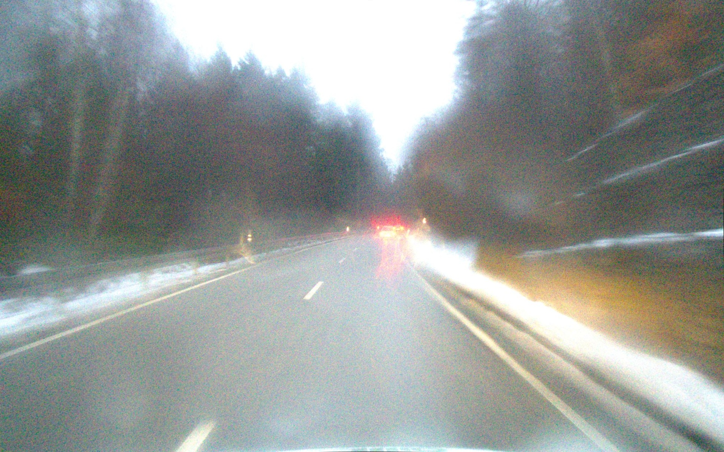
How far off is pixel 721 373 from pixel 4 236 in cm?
1375

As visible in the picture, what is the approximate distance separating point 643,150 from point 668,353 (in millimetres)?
3382

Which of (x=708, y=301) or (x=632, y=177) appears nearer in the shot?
(x=708, y=301)

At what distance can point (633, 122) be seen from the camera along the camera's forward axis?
29.9 ft

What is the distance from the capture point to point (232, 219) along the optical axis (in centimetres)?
4068

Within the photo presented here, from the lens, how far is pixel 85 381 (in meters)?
6.36

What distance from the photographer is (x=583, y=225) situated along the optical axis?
10.1m

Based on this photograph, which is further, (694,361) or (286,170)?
(286,170)

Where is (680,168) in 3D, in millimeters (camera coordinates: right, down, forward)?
(3586, -594, 6991)

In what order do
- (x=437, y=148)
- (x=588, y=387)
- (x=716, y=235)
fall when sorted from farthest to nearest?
(x=437, y=148) → (x=588, y=387) → (x=716, y=235)

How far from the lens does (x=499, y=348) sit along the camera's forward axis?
7962 mm

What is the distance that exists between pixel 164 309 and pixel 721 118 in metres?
9.80

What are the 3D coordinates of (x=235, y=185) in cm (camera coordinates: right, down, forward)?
(-949, -250, 4366)

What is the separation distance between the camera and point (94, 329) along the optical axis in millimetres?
9235

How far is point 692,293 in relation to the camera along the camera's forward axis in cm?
605

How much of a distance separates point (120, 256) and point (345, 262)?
956 centimetres

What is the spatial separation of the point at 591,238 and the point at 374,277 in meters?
9.39

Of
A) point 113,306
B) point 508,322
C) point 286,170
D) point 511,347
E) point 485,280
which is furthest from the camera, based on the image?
point 286,170

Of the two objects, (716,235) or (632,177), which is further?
(632,177)

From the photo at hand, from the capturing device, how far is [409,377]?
257 inches

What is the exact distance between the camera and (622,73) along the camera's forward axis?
16782mm

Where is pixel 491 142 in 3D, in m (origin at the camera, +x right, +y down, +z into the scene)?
(6.47, -3.96, 31.74)

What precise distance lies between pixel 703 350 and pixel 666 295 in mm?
831
